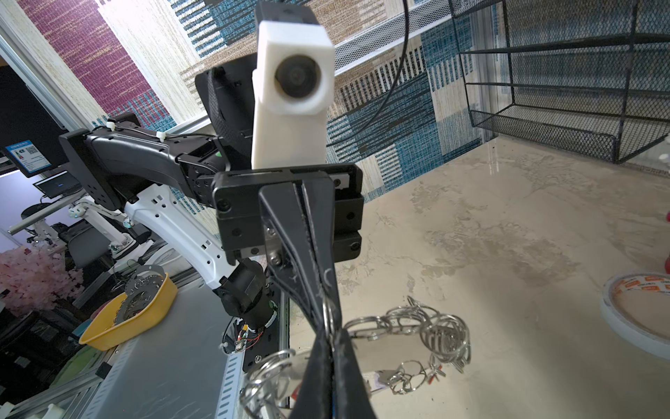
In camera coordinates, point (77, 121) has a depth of 0.584 m.
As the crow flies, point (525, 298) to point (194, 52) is 0.804 m.
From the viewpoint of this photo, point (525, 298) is 0.343 m away.
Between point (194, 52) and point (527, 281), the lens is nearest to point (527, 281).
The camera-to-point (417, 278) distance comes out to 0.444 m.
